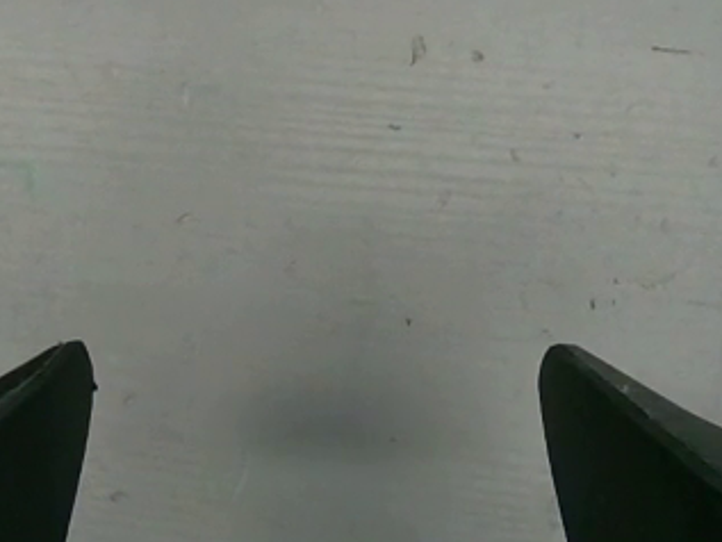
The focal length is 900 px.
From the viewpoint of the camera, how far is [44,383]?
4.82 inches

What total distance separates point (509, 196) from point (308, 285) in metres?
0.055

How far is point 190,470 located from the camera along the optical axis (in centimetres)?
22.5

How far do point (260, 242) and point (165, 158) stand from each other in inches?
1.26

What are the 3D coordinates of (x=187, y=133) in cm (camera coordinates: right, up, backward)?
(-4.4, 3.5, -22.3)

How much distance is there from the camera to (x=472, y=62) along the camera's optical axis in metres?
0.224

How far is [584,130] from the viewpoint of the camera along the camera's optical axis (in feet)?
0.738

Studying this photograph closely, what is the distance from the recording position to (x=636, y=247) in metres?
0.226

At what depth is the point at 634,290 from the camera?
0.226 meters

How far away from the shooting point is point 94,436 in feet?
0.737

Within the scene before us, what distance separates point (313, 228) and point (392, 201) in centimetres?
2.1

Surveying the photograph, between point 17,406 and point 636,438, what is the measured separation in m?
0.076

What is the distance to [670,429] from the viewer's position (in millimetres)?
107

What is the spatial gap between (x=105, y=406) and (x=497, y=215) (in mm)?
110

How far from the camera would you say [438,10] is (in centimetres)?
22.4

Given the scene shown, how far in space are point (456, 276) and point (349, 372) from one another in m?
0.036

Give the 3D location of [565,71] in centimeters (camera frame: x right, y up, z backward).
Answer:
(5.1, 5.0, -22.5)

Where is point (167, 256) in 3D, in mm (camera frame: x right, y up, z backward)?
(-49, 4, -224)
